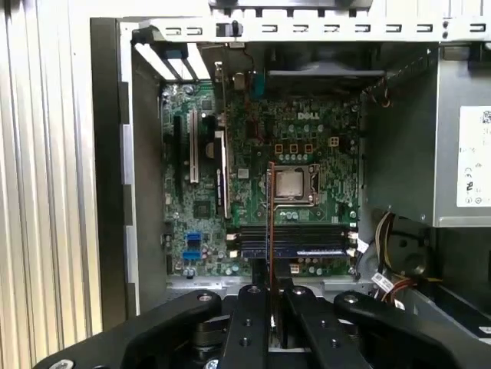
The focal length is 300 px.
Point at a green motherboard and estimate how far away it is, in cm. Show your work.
Location: (309, 136)
Endpoints: (163, 179), (357, 179)
Apparent size = 357 - 163 = 194 px
Physical size ≈ 24.4 cm
Distance = focal length * physical size / apparent size = 300 * 24.4 / 194 = 37.7 cm
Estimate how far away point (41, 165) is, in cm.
39.4
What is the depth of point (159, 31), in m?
0.216
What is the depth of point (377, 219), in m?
0.393
